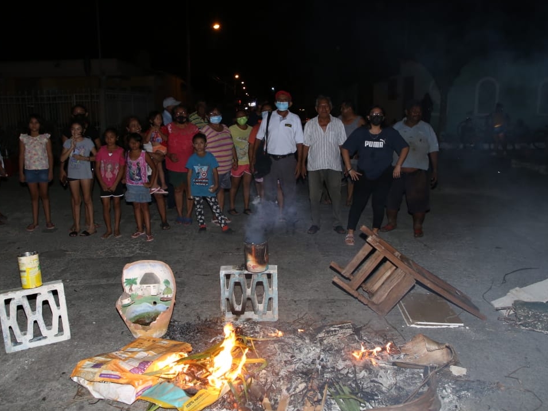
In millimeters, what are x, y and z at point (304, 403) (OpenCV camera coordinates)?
(200, 1307, 3176)

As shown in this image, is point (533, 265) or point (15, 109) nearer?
point (533, 265)

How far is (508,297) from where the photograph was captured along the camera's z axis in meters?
4.63

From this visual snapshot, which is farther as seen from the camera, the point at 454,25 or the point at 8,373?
the point at 454,25

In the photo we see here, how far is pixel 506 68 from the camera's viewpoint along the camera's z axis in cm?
1912

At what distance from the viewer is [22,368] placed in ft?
12.1

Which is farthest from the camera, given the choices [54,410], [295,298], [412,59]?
[412,59]

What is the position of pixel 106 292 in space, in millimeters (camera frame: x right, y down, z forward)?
(-1791, 927, 5085)

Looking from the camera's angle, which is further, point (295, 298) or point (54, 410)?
point (295, 298)

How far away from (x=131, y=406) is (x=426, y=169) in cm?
515

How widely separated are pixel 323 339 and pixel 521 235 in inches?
180

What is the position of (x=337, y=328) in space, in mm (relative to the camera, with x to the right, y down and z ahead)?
(533, 1038, 4052)

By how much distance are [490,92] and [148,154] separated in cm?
1856

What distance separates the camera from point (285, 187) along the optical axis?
722 cm

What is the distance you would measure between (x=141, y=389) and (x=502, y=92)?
69.8ft

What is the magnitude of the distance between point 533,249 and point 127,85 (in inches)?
950

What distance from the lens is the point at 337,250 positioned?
21.0 ft

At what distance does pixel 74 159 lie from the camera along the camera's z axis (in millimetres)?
6566

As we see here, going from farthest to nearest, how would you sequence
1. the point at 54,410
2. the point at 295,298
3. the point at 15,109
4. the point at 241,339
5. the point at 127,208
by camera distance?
the point at 15,109 → the point at 127,208 → the point at 295,298 → the point at 241,339 → the point at 54,410

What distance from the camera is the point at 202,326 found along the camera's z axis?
4219 mm

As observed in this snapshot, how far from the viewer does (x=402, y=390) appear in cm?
336

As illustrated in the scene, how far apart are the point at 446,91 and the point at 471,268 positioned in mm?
14697

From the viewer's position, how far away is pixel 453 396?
3327 millimetres
